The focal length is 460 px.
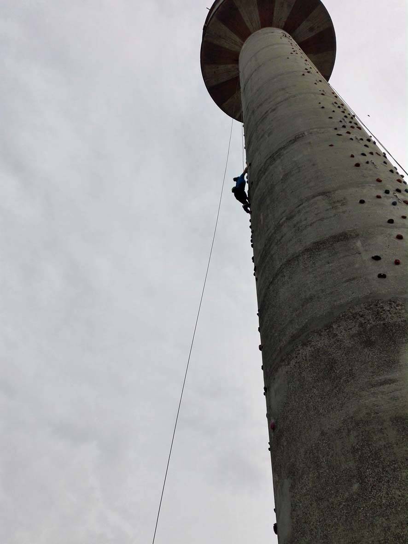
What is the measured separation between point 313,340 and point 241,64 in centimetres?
1115

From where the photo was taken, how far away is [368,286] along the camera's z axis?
4.22m

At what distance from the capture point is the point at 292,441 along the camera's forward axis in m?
3.87

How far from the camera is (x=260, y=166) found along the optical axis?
7.40 m

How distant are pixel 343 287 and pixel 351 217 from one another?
1.07 m

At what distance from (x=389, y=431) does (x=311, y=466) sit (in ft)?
2.28

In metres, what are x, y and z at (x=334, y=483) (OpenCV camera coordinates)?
(0.93, 1.50, 3.26)

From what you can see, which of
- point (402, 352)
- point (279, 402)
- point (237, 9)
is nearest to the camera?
point (402, 352)

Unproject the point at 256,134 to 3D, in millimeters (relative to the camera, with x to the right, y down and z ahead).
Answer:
(966, -2523, 8430)

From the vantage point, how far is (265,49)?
12203 millimetres

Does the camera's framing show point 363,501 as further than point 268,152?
No

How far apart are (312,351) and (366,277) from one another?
0.88 m

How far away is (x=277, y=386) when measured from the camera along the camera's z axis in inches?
175

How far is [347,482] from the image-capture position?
3.19 meters

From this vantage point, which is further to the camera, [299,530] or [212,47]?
[212,47]

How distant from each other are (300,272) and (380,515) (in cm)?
256

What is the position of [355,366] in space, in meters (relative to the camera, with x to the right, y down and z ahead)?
(1.22, 0.76, 3.71)

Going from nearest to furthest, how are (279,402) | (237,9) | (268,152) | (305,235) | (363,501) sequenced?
1. (363,501)
2. (279,402)
3. (305,235)
4. (268,152)
5. (237,9)

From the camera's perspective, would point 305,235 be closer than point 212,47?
Yes

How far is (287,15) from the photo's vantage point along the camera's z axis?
17.1 metres

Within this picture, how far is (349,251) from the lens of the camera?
4676 mm

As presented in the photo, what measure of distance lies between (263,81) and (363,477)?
29.1ft

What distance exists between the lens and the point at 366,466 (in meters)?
3.14
